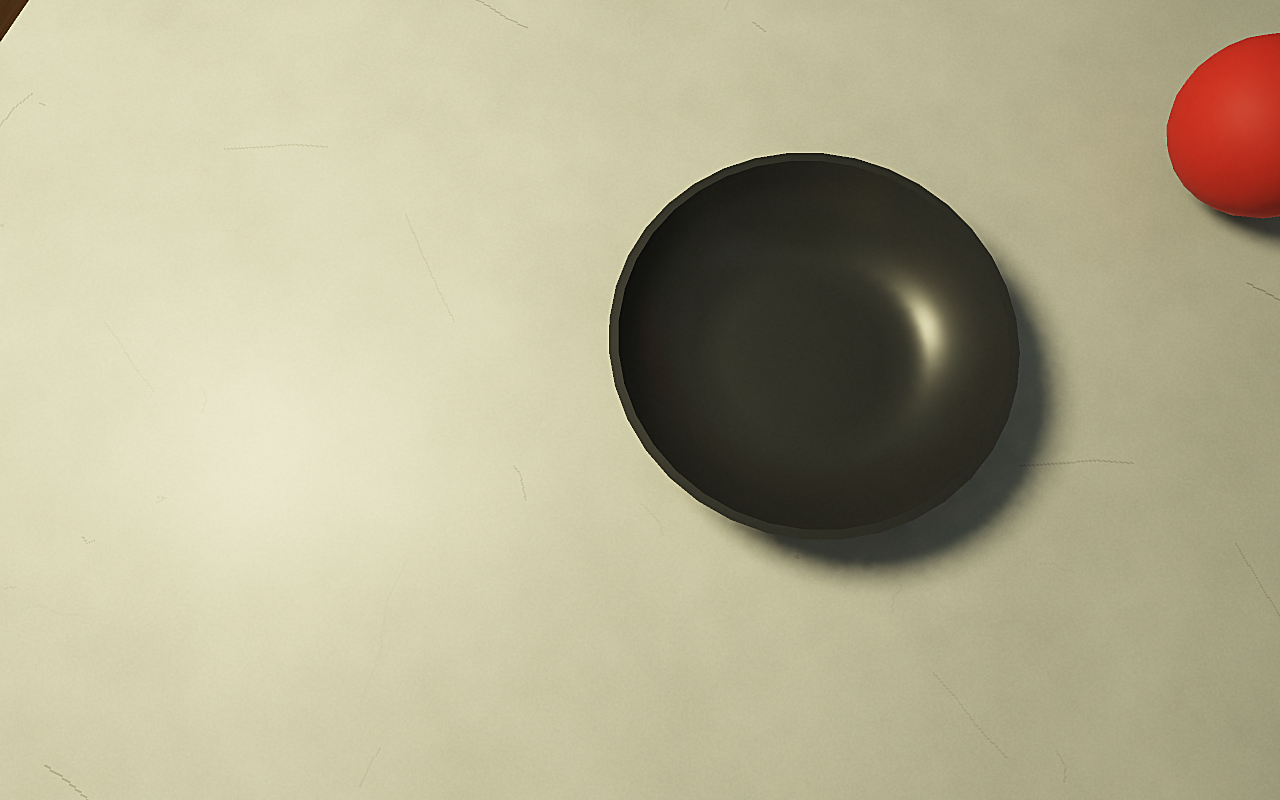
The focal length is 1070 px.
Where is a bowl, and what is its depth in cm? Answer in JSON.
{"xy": [814, 346], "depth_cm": 36.1}
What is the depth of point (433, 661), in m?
0.336
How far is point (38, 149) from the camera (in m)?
0.387
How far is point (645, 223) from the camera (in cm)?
37.8
